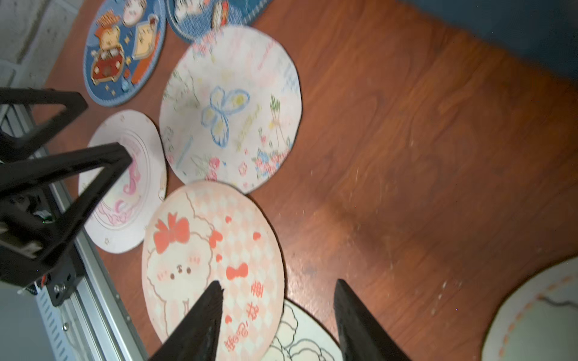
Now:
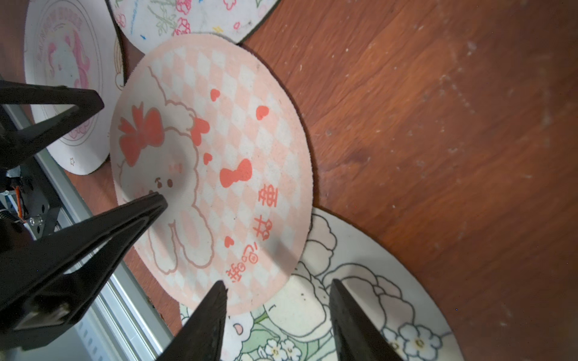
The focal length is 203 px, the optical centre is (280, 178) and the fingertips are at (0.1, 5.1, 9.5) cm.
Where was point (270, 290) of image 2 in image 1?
[254, 358]
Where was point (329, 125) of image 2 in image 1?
[294, 250]
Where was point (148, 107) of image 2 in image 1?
[181, 216]
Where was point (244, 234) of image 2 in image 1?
[239, 314]
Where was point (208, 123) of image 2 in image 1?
[222, 235]
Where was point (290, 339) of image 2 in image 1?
out of view
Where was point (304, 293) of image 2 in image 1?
[277, 360]
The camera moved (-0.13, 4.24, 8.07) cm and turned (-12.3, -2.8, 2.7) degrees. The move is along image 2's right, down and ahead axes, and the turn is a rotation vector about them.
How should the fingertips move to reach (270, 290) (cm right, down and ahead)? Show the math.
In image 1: (254, 358)
Lens distortion: small
Without the rotation = (254, 358) rotated by (12.3, 2.8, -2.7) degrees = (273, 292)
Disparity in x = 273 - 270 = 3 px, too small to triangulate
Depth by eye ≈ 12.5 cm
Right of the camera ≈ -0.6 cm
Down from the camera ≈ 6.5 cm
Offset = (right, down, depth) - fingertips = (-0.6, 6.5, 12.5) - (0.1, 5.1, 9.5) = (-0.7, 1.4, 3.0) cm
Is that point where the fingertips would close? no
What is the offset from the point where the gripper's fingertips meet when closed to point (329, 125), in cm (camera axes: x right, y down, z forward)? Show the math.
In image 1: (294, 250)
Lens distortion: small, but non-square pixels can throw off triangulation
Depth by eye ≈ 9.8 cm
Right of the camera ≈ 2.4 cm
Down from the camera ≈ -2.4 cm
Offset = (right, down, depth) - fingertips = (2.4, -2.4, 9.8) - (0.1, 5.1, 9.5) = (2.3, -7.5, 0.3) cm
Is that point where the fingertips would close? no
